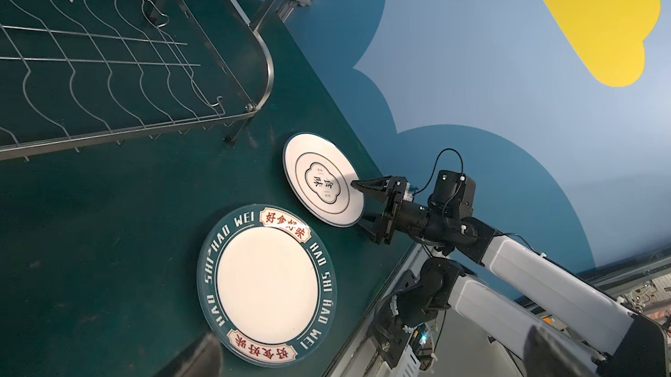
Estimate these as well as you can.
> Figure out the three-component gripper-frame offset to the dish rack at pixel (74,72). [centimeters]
33.7 left / 2.8 up / 29.7 forward
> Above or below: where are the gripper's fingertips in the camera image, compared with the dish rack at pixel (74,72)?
below
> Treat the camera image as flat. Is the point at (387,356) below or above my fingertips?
below
